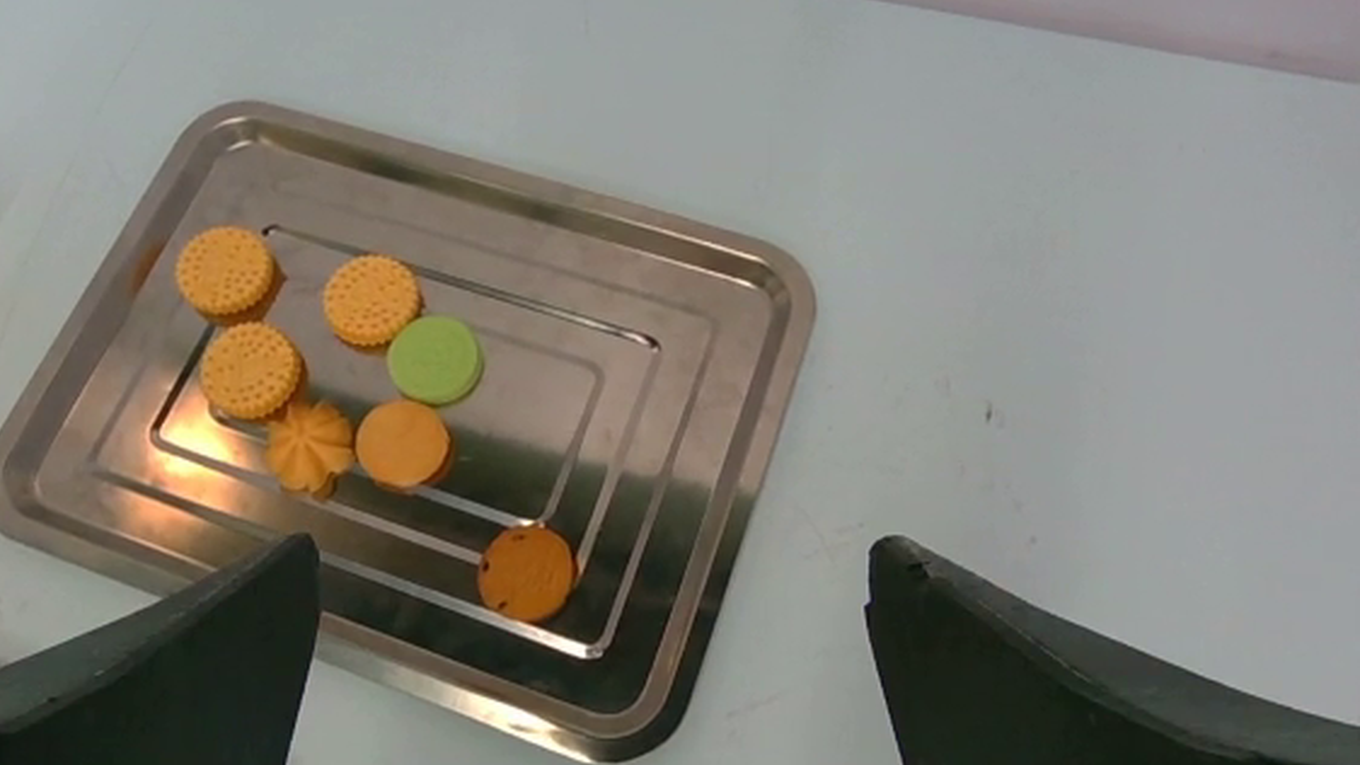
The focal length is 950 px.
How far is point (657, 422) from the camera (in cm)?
44.5
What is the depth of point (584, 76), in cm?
52.1
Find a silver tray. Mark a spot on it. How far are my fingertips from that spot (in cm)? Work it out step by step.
Where the fingertips would meet: pixel (589, 557), depth ≈ 14.9 cm
Silver tray: pixel (642, 332), depth ≈ 46.3 cm
Forward = object depth - fingertip depth = 46.3 - 14.9 = 31.4 cm
Right of the fingertips ≈ 2.3 cm
Down from the fingertips ≈ -7.4 cm
Distance = sqrt(forward^2 + right^2 + down^2) = sqrt(31.4^2 + 2.3^2 + (-7.4)^2) = 32.3 cm
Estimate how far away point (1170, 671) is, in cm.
9.1
